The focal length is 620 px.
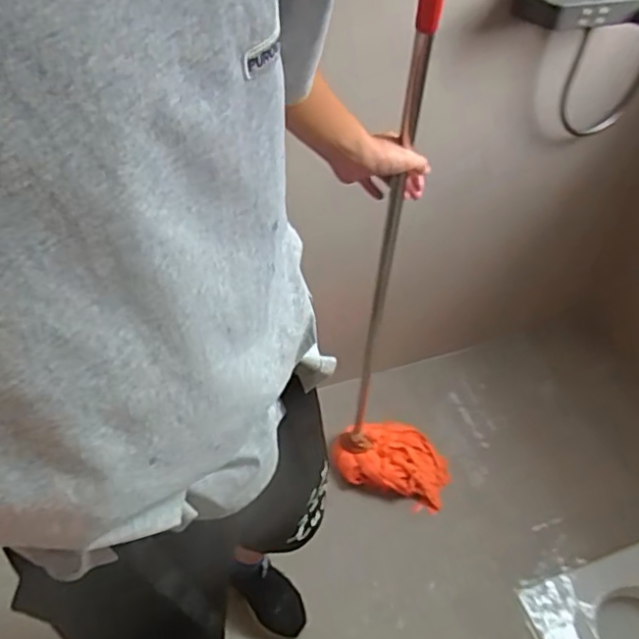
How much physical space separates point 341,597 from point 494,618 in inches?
13.75

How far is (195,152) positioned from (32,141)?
8.1cm

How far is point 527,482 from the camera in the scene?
1.93 metres

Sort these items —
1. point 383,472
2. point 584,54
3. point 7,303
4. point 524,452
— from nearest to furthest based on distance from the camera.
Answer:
point 7,303
point 584,54
point 383,472
point 524,452

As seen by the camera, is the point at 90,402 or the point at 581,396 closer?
the point at 90,402

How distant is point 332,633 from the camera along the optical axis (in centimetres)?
135.6

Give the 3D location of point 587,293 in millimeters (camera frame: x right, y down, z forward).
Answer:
(944, -90, 2114)

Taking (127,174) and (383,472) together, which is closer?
(127,174)

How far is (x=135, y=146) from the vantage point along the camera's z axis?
25.4 cm

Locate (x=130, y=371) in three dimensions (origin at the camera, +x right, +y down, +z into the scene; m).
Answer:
(-0.091, 0.025, 0.311)

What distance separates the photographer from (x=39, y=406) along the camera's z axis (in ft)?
0.92

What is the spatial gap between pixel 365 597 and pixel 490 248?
97.0 cm

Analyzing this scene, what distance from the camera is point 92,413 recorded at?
0.30 meters

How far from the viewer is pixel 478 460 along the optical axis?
1974mm

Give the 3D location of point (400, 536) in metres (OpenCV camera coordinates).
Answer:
(0.203, 0.533, 1.520)

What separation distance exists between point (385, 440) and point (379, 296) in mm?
658

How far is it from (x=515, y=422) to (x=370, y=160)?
1.51m

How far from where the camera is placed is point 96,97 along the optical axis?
230mm

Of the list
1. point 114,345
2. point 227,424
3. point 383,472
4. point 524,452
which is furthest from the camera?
point 524,452

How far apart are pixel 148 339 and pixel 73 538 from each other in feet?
0.40

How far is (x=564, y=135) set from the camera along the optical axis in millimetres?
1426

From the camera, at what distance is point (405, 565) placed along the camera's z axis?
147.2cm

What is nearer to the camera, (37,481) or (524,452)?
(37,481)
